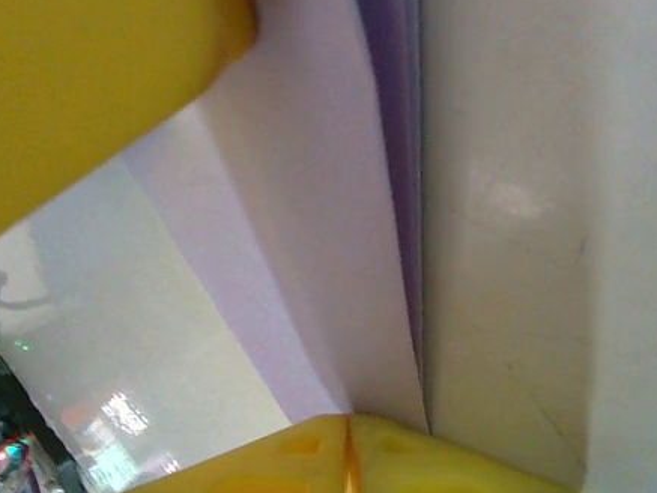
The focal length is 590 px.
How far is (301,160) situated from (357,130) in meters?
0.012

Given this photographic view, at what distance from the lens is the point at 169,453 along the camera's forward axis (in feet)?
0.611

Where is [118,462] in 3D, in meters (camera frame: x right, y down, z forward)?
(-0.089, 0.092, 0.255)

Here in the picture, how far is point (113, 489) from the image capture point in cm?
29.7

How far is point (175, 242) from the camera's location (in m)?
0.115

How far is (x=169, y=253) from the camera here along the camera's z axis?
0.399ft

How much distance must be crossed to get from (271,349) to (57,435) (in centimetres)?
30.8

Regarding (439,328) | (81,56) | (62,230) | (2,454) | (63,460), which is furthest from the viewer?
(2,454)

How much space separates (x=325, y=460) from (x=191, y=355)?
6.9cm

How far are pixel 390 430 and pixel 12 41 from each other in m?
0.066

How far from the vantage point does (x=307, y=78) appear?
0.216 ft

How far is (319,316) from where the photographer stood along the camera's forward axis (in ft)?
0.285

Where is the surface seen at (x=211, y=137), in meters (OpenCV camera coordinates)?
(-0.017, -0.016, 0.087)

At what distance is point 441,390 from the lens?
7.6 centimetres

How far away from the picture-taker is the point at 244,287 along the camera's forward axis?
10.1 cm

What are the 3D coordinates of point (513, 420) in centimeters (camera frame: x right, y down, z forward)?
(2.1, 2.0, 6.8)

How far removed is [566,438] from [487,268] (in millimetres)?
21

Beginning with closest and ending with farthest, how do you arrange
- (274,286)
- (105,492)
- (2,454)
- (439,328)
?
(439,328) < (274,286) < (105,492) < (2,454)

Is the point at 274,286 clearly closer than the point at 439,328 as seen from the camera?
No

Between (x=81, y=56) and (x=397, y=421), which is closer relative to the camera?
(x=81, y=56)

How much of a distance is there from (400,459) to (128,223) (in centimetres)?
8.3

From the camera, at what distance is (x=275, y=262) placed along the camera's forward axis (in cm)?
8.9

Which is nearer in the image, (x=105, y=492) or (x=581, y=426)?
(x=581, y=426)
